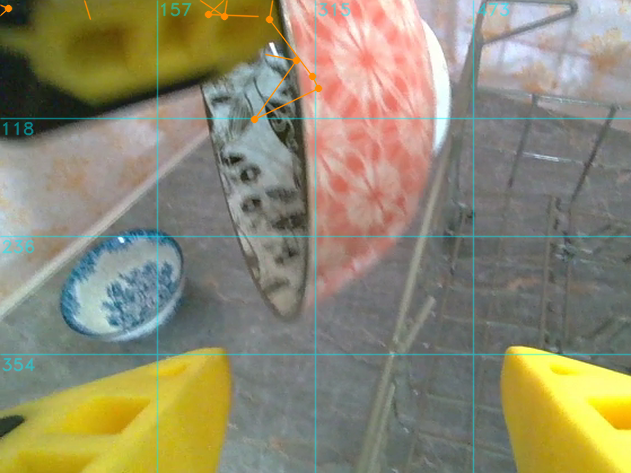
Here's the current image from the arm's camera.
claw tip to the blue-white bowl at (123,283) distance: 44.4 cm
